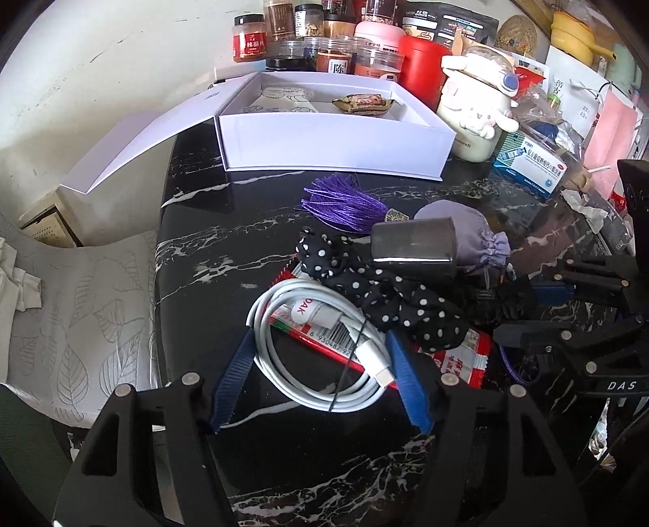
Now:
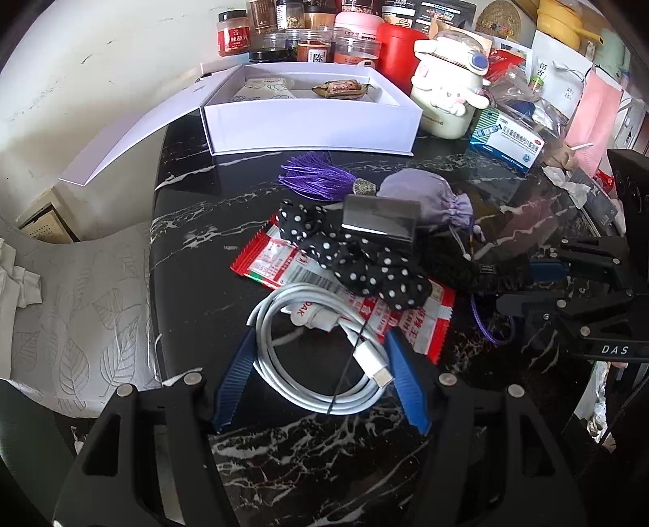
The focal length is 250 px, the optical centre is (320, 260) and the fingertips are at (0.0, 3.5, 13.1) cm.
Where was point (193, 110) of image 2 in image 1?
[206, 119]
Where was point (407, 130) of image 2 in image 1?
[438, 153]
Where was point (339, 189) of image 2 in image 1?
[369, 220]
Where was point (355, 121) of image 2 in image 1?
[383, 141]
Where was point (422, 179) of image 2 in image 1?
[460, 215]
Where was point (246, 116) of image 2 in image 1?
[265, 129]
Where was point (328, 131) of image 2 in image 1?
[354, 150]
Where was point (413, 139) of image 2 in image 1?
[443, 163]
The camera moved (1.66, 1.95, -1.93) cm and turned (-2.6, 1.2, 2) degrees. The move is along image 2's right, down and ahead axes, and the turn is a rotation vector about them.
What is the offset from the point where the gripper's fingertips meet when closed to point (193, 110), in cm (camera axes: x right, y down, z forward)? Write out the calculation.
Match in image 1: (206, 119)
Lens distortion: too large to triangulate
Estimated depth ≈ 18.7 cm
Right of the camera ≈ -12.4 cm
Down from the camera ≈ -14.7 cm
From the fingertips = (right, down, depth) − fingertips = (-12.4, -14.7, 18.7) − (0.0, 3.5, 13.1) = (-12.4, -18.2, 5.6) cm
Would the fingertips close on that exact spot? no
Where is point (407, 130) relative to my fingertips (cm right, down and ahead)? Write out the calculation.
Match in image 1: (438, 153)
Lens distortion: too large to triangulate
Estimated depth ≈ 23.0 cm
Right of the camera ≈ 9.4 cm
Down from the camera ≈ -14.0 cm
From the fingertips = (right, down, depth) − fingertips = (9.4, -14.0, 23.0) − (0.0, 3.5, 13.1) = (9.4, -17.5, 9.9) cm
Would the fingertips close on that exact spot? no
